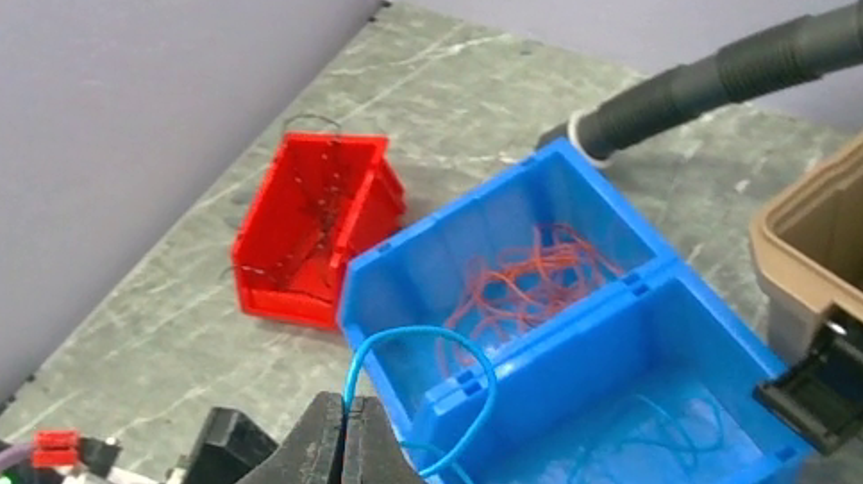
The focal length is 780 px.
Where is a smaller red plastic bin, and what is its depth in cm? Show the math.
Location: (327, 204)
Edge pixels: (277, 319), (362, 136)
Size in the image = √((362 − 277)² + (319 − 136)²) = 202 px
True size ≈ 19.1 cm
Distance from the camera = focal length × true size / size in the image = 780 × 19.1 / 202 = 73.8 cm
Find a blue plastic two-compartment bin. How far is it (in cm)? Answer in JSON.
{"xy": [633, 447], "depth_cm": 59.2}
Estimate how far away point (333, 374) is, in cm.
71.8
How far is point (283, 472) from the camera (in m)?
0.101
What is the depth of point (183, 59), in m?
0.857
